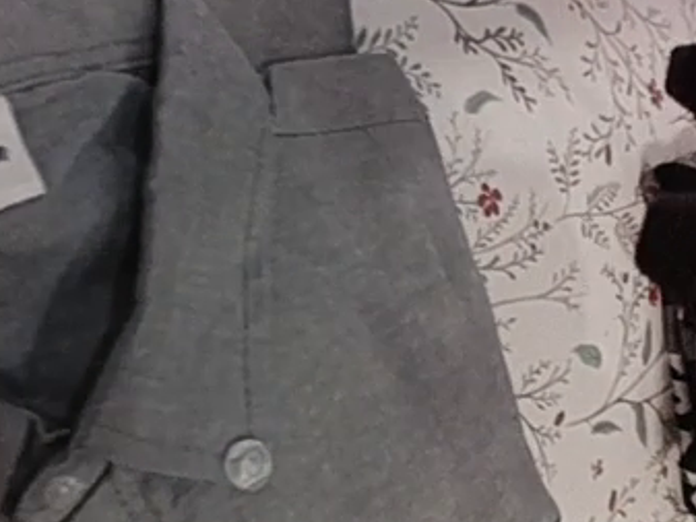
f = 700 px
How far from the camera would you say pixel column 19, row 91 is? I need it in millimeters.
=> 128 mm
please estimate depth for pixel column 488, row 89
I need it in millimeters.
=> 273 mm
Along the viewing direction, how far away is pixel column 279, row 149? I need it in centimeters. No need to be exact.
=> 18 cm
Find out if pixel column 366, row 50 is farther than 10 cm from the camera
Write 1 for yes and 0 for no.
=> 1
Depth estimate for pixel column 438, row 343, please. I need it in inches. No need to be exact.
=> 8 in
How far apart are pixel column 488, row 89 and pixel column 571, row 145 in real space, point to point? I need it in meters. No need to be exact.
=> 0.06 m
